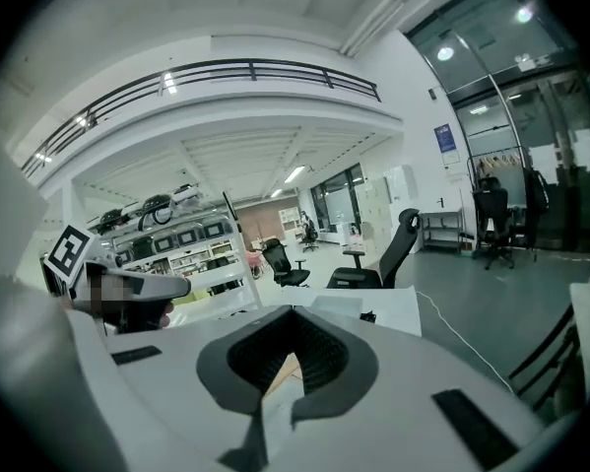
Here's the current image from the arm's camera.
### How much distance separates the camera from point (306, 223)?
5.25 metres

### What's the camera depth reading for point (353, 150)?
3.54 metres

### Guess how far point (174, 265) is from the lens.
5.70 metres

